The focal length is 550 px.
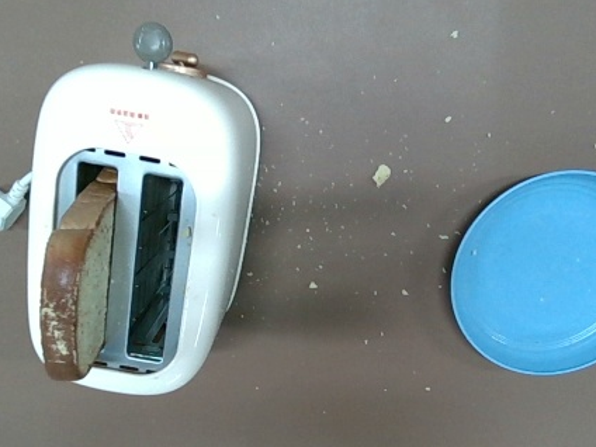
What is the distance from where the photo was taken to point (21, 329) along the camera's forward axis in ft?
1.761

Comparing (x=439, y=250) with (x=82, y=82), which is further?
(x=439, y=250)

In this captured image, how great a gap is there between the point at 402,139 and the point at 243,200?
0.171 meters

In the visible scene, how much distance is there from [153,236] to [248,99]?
6.69 inches

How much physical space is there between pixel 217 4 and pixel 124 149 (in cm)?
19.8

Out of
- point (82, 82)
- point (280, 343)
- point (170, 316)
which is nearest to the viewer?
point (82, 82)

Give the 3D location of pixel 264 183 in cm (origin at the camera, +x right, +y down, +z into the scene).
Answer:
(-3.0, -3.6, 50.6)

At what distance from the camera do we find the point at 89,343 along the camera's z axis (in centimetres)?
32.1

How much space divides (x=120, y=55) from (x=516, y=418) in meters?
0.525

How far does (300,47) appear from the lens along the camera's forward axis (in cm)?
48.0

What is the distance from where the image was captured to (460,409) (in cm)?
55.6

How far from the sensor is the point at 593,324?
529mm

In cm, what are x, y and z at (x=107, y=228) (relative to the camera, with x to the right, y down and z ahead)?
(-11.6, 0.3, 33.2)

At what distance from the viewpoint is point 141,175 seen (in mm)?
342

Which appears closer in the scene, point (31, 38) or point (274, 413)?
point (31, 38)

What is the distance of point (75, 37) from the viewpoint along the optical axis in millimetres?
478

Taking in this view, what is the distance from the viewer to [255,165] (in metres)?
0.470

